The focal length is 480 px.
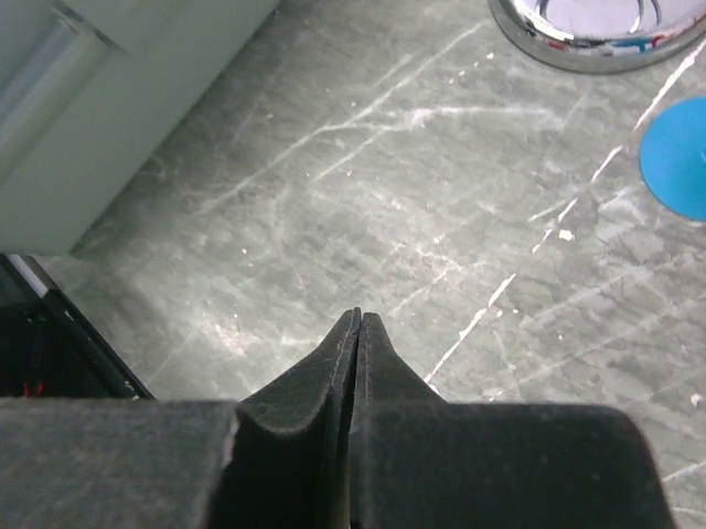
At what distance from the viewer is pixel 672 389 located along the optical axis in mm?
249

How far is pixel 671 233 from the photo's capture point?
0.261 meters

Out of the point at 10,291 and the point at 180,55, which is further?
the point at 10,291

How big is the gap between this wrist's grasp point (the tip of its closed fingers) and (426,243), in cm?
16.0

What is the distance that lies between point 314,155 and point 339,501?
0.289 metres

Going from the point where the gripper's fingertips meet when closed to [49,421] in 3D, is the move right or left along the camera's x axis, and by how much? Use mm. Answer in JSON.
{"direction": "left", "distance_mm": 23}

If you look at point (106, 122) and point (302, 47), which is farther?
point (302, 47)

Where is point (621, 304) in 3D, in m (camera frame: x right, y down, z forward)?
(0.153, 0.023, 0.263)

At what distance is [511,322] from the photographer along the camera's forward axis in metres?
0.279

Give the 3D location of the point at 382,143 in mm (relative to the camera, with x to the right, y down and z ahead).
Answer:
(20, -81, 319)

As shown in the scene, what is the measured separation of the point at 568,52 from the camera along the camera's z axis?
0.280 metres

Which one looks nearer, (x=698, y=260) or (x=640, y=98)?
(x=698, y=260)

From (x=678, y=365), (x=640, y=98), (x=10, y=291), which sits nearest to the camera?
(x=678, y=365)

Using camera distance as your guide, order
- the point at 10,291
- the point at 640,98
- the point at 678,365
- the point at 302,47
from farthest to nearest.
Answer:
the point at 10,291 → the point at 302,47 → the point at 640,98 → the point at 678,365

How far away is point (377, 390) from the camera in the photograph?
3.32 inches

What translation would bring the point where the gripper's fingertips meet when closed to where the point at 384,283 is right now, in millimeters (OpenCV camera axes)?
(18, -6, 155)

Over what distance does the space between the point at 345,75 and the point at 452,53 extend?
0.075 metres

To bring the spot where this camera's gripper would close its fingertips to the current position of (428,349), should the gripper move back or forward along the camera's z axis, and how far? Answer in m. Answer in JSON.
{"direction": "forward", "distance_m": 0.140}

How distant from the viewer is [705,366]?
0.247 meters

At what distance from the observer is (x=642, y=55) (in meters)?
0.273

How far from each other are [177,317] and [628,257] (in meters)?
0.295

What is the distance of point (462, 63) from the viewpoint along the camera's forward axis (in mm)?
313

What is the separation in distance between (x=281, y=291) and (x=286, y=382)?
0.235 metres

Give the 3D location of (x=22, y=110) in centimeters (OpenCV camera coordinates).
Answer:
(-17.5, -8.1, 26.0)

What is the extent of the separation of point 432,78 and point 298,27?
0.112 metres

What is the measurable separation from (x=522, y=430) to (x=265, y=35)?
0.383 metres

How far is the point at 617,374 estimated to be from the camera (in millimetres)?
258
